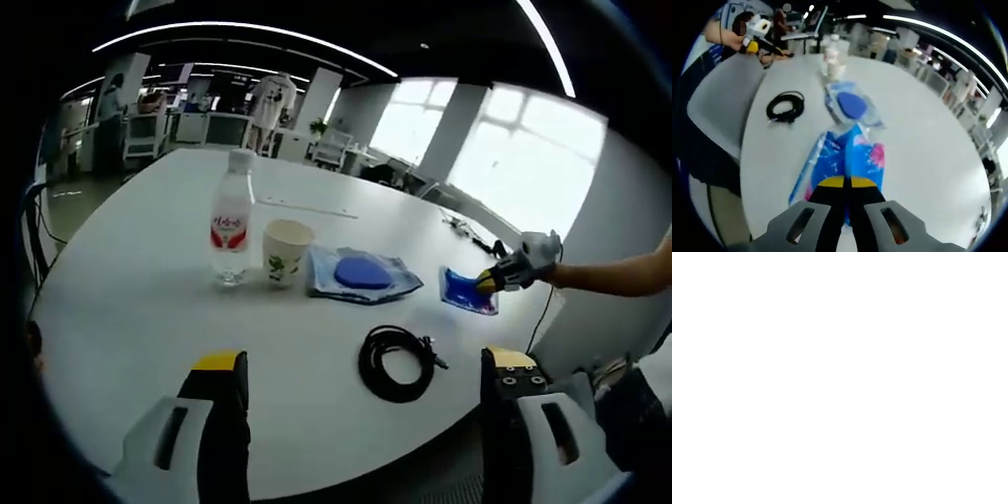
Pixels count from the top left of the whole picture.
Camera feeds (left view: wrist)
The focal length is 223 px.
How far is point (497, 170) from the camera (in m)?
2.103
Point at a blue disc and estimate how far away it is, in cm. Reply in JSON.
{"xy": [362, 276], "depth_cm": 38.6}
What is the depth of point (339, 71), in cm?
393.8
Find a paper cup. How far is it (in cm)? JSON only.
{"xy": [284, 252], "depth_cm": 26.9}
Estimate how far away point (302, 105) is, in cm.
421.8
